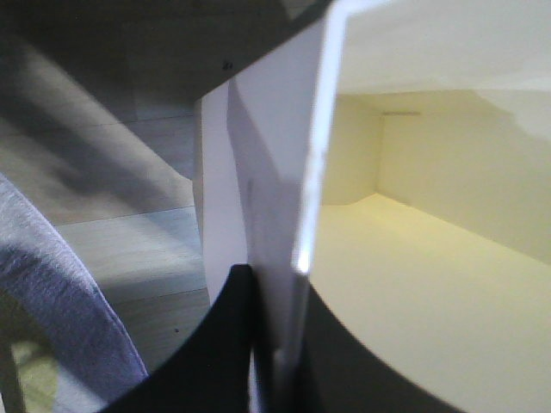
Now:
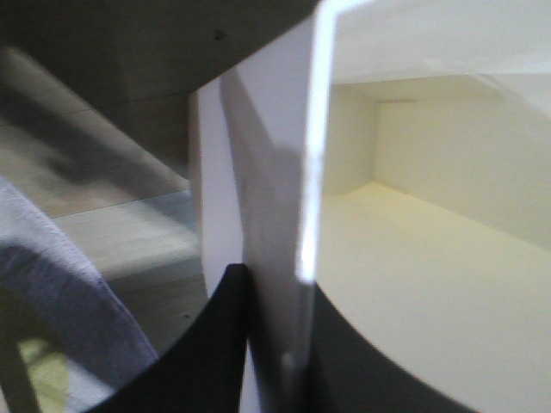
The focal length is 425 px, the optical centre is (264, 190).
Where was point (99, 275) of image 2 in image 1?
[95, 284]
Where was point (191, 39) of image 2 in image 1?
[202, 66]
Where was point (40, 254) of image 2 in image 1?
[40, 259]
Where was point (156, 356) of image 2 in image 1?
[143, 367]
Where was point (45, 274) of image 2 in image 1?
[43, 280]
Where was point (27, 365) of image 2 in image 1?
[18, 367]
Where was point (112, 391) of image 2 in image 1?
[97, 398]
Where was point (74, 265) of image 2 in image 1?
[72, 272]
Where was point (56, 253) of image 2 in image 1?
[56, 260]
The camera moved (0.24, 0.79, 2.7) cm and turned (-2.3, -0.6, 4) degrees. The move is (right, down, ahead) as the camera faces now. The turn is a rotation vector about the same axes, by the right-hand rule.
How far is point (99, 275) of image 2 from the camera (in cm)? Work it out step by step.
Same point in image 1: (95, 284)
Lens distortion: small
Corrected for the turn = (95, 284) rotated by (2.3, 0.6, -4) degrees = (108, 277)
Shift in x = 108 − 99 = 9 px, too small to triangulate
Estimated depth ≈ 58.0 cm
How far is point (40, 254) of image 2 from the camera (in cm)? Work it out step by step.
Same point in image 1: (40, 259)
Lens distortion: small
Corrected for the turn = (40, 259) rotated by (2.3, 0.6, -4) degrees = (52, 256)
Shift in x = 52 − 40 = 12 px
Pixels from centre = 52 − 264 = -212 px
Depth = (focal length × move right − pixels from centre × move ahead) ÷ shift = (425 × 0.24 − (-212) × 2.7) ÷ 12 = (102 − (-572.4)) ÷ 12 = 674.4 ÷ 12 = 56.2 cm
